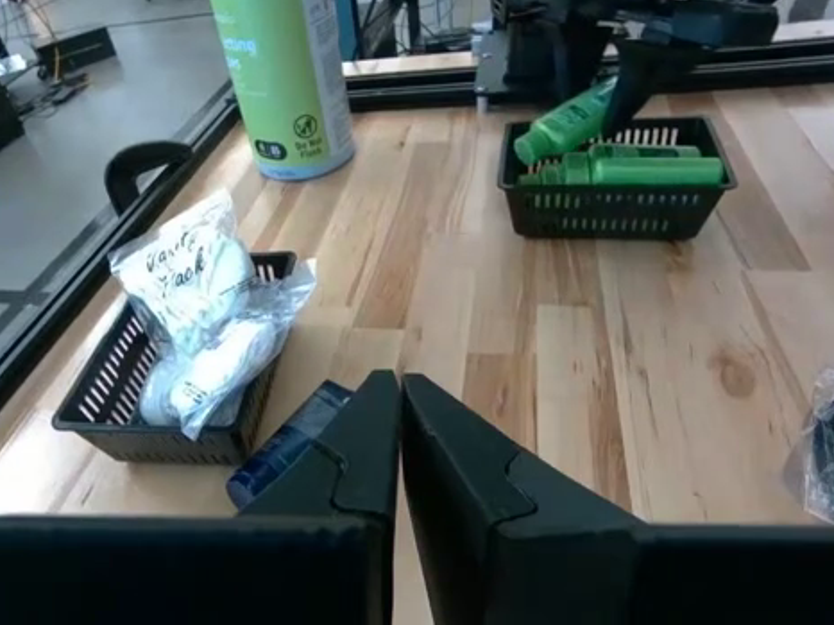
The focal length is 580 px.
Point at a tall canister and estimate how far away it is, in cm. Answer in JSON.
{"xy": [276, 18], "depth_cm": 50.4}
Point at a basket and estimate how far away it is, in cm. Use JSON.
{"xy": [97, 412], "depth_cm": 35.4}
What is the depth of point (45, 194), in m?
2.89
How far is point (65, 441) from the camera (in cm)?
38.7
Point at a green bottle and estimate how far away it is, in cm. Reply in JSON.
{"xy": [571, 124], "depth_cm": 42.1}
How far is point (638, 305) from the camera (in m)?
0.39
